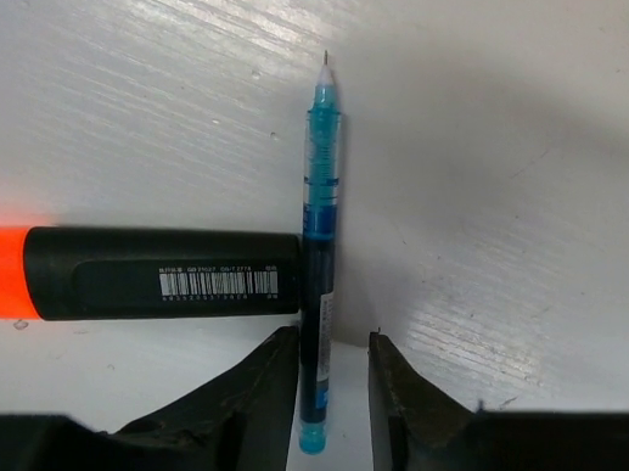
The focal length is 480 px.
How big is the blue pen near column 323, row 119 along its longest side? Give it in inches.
It's 5.0 in long.
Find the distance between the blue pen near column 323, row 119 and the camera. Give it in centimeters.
The camera is 12.4 cm from the blue pen near column 323, row 119.
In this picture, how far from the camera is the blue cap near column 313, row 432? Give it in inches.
6.4 in from the camera.
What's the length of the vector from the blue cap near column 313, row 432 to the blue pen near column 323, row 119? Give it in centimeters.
Somewhere around 10.1 cm.
